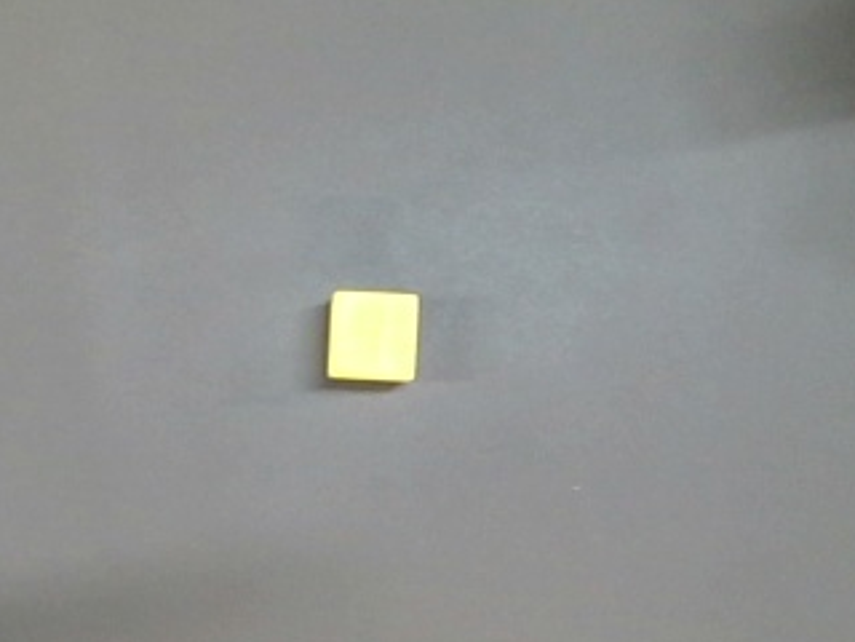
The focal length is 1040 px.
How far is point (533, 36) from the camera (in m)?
0.623
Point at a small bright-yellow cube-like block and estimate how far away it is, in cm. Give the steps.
Pixel: (375, 325)
Opposite edges: (371, 382), (375, 293)
Size in pixels = sqrt((375 - 371)**2 + (382 - 293)**2) = 89 px
Physical size ~ 5.1 cm
Depth = focal length * physical size / size in pixels = 1040 * 5.1 / 89 = 59.6 cm
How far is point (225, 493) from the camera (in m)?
0.640
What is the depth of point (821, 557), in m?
0.643
